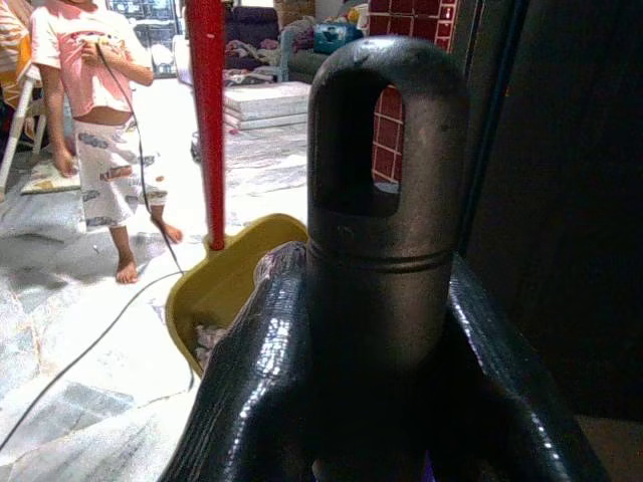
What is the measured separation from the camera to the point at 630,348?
0.881 metres

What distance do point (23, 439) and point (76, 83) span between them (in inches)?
36.14

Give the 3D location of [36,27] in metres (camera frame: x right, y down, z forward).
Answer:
(-0.766, -0.562, 1.093)

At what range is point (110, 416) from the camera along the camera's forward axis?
968mm

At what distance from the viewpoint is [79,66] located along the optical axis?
113.0 centimetres

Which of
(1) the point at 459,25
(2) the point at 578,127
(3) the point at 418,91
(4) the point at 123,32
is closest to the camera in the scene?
(3) the point at 418,91

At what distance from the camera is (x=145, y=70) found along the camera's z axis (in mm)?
1279

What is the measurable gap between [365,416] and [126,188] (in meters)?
1.451

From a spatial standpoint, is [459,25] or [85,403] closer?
[459,25]

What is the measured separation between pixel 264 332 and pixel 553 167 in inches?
29.58

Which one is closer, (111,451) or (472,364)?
(472,364)

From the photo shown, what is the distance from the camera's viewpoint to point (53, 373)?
1.075 metres

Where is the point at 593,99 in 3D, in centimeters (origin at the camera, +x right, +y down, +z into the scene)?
(41.4, -20.8, 61.6)

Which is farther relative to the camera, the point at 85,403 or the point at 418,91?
the point at 85,403

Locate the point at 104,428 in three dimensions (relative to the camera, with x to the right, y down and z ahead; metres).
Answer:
(-0.505, 0.448, 0.943)

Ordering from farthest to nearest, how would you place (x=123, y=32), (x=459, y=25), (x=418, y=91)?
(x=123, y=32) > (x=459, y=25) > (x=418, y=91)

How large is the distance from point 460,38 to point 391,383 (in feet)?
1.944

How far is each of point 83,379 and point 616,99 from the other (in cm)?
129.7

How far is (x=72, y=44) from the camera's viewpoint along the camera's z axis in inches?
43.77

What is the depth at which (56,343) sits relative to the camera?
1.163 m

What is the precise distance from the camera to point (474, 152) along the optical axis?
669mm

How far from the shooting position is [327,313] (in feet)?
0.202

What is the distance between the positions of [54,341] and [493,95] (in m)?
1.283
